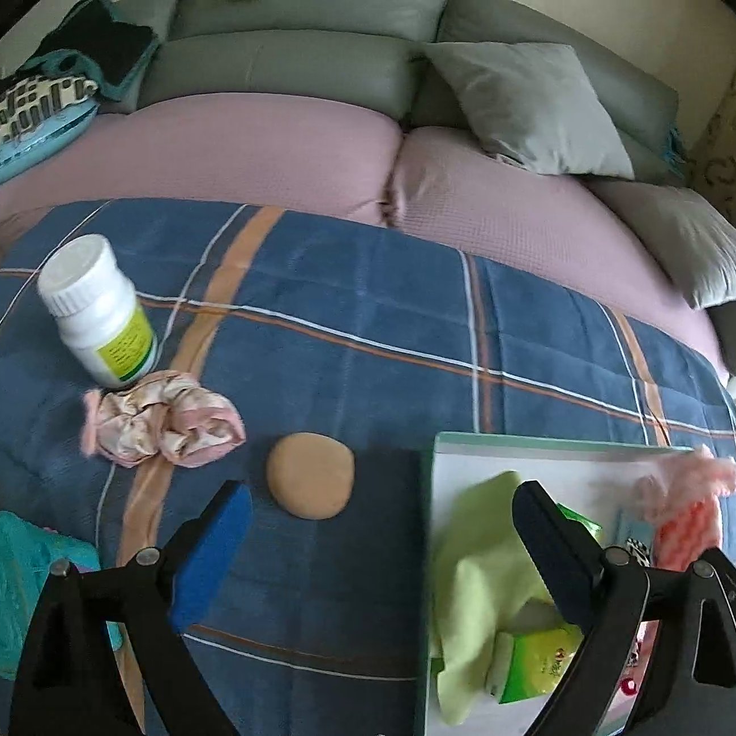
Operator: To list the pink scrunchie after the tan round puff when naming things across the image from one edge to the other, which edge, right or left, do you begin at?
Robot: right
Operator: The pink scrunchie should sit in the middle of the final image. Adding canvas is not allowed, only trimming: which side, left or right?
Robot: right
Operator: To guard the white bottle seen at 98,312 against a sideways collision with the tan round puff, on which side of the white bottle seen at 98,312 should a bumper go, left or right?
Robot: right
